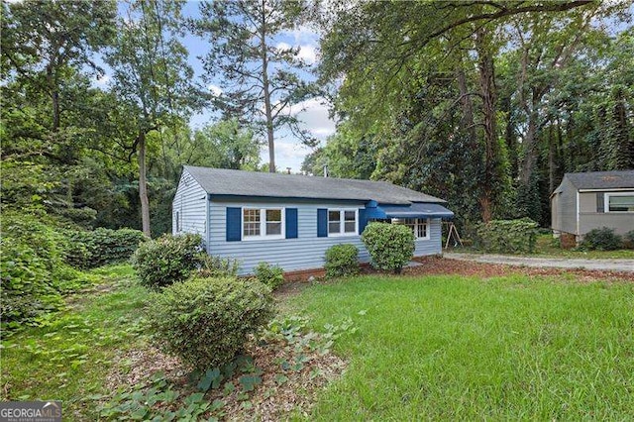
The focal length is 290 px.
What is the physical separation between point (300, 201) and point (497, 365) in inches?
285

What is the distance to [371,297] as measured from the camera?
21.6 feet

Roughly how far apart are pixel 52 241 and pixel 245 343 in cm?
755

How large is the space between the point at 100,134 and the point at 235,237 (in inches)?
515

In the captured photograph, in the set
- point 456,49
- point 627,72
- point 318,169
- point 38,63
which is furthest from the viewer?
point 318,169

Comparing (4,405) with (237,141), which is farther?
(237,141)

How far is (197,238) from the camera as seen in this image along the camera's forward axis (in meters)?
8.09

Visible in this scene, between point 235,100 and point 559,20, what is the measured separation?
14.4 m

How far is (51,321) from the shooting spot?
5.60m

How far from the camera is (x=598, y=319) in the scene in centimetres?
417

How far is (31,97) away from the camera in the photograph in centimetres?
1431

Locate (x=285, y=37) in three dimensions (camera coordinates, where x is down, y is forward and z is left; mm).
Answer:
(-10105, 16656, 1814)

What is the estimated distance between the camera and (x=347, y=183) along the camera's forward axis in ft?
43.3

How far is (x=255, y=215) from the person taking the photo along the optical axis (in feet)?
29.6

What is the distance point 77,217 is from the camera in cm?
1450

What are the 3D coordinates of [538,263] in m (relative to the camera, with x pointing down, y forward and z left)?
(2.00, 11.04, -8.53)

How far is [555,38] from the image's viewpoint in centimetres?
909

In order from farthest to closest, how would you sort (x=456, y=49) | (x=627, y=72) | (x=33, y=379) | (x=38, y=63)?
(x=627, y=72)
(x=38, y=63)
(x=456, y=49)
(x=33, y=379)

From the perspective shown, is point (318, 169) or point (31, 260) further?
point (318, 169)

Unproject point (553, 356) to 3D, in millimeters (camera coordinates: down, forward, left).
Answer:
(1686, 3330, -2746)

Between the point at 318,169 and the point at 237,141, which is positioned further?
the point at 318,169

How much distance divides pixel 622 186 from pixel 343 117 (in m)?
15.2

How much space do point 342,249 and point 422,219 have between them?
5257mm
